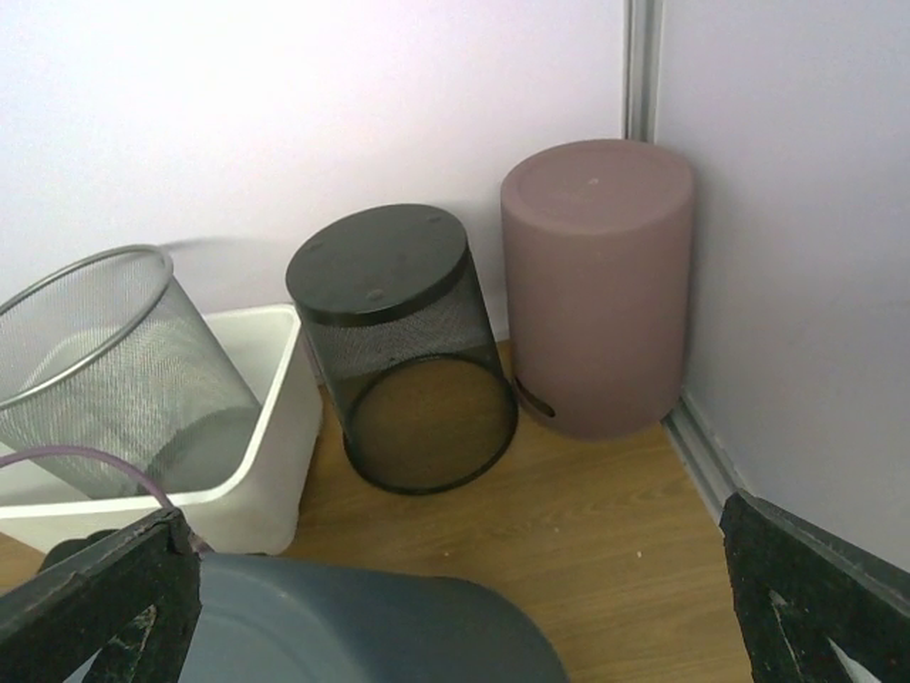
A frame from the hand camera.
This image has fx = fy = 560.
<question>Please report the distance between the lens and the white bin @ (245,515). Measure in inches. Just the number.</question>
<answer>21.6</answer>
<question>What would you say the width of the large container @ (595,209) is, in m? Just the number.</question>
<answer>0.184</answer>
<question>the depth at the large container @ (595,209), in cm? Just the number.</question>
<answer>51.4</answer>
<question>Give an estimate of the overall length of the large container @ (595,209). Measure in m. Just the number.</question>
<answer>0.337</answer>
